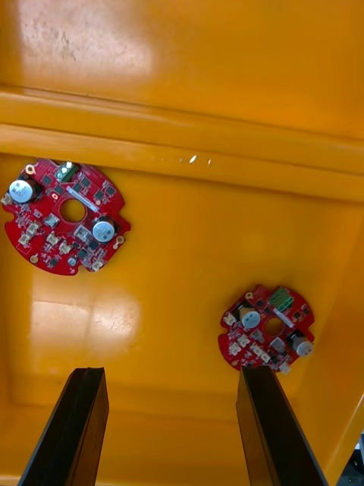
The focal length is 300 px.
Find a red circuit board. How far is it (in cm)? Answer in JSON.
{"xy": [66, 247], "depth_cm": 23.2}
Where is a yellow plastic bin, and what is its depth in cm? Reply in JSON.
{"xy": [205, 206], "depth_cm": 23.7}
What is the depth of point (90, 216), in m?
0.23
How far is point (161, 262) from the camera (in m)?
0.25
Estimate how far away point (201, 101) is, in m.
0.21
